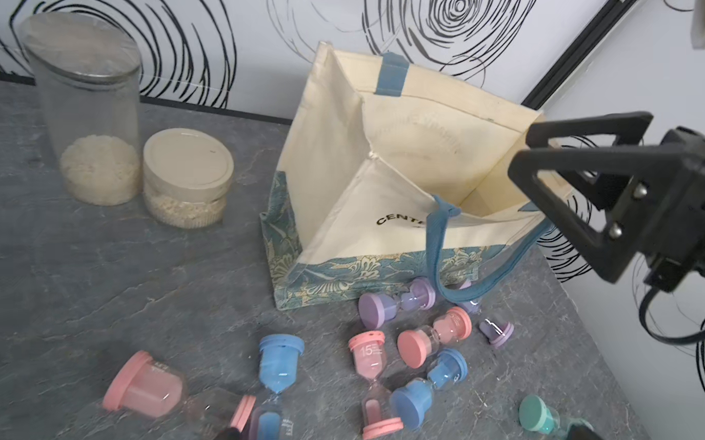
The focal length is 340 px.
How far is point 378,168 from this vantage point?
25.8 centimetres

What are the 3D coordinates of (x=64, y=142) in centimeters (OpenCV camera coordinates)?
(-24.7, -6.2, 34.8)

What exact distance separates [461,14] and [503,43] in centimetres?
12.5

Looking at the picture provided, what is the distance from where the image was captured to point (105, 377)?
1.036 ft

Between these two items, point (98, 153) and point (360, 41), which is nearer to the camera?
point (98, 153)

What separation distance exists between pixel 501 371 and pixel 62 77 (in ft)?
1.833

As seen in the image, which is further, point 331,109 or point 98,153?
point 98,153

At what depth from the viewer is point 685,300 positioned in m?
0.514

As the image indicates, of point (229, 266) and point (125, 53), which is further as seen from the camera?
point (229, 266)

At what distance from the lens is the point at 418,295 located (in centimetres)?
45.5

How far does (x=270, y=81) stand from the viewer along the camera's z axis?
0.580 m

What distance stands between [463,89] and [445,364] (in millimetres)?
321

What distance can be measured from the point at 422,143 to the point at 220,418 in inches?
14.22

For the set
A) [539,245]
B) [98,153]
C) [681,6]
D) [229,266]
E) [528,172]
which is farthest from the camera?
[539,245]

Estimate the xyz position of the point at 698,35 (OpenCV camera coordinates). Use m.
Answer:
(0.171, -0.086, 0.151)

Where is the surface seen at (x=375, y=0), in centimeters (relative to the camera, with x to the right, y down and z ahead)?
(3.9, -30.2, 52.7)

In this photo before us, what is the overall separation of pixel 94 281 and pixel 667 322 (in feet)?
2.747

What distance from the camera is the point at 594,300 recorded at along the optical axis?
648 millimetres

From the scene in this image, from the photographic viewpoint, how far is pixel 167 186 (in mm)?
362

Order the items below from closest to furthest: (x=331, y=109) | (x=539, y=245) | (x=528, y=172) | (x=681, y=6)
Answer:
(x=528, y=172) < (x=331, y=109) < (x=681, y=6) < (x=539, y=245)

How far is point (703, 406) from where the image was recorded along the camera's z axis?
19.21 inches

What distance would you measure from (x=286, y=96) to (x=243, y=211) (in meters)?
0.232

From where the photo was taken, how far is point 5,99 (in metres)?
0.431
